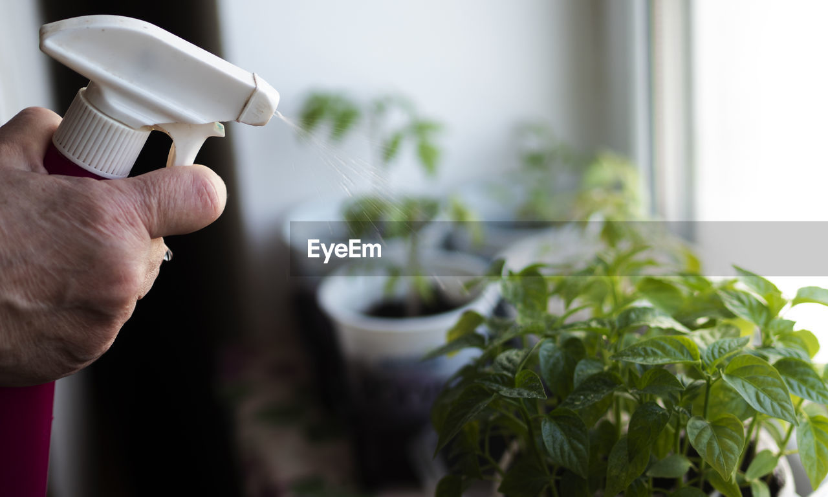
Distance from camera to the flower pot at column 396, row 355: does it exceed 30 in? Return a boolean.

False

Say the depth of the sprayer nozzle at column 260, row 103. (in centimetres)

It's roughly 31.7 cm from the lens.

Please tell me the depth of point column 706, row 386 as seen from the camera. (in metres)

I'd say 0.313 m.

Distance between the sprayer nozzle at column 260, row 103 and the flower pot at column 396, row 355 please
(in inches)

That's roughly 10.2 in.

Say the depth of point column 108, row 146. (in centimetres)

It's 31.1 cm away.

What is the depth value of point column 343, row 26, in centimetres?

It's 75.8 cm away.

